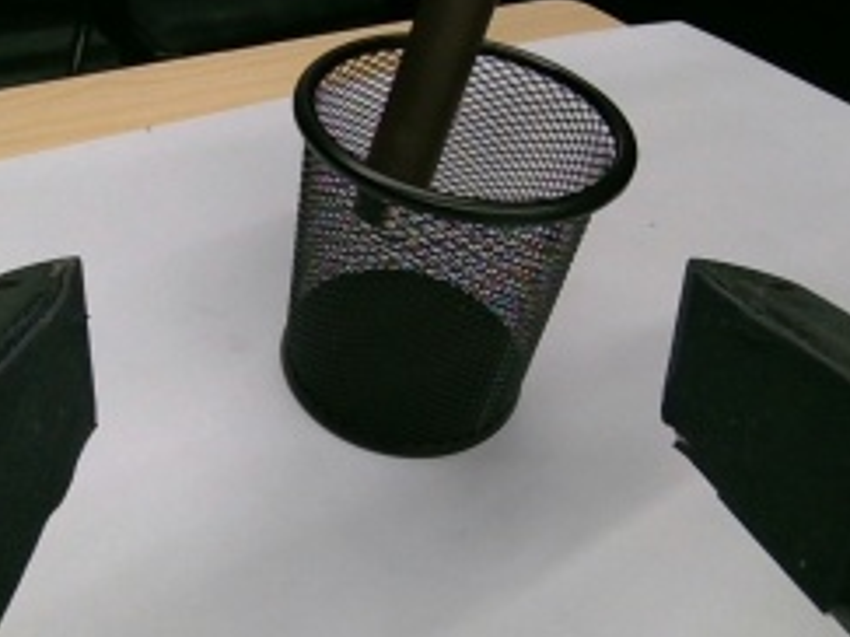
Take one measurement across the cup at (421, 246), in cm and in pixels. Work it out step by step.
True span ~ 7.6 cm
Endpoints: (295, 241), (572, 253)
Span in the image = sqrt((572 - 295)**2 + (253 - 241)**2) = 277 px
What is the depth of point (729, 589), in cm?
21.6
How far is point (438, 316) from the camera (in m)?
0.20
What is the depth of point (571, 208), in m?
0.17
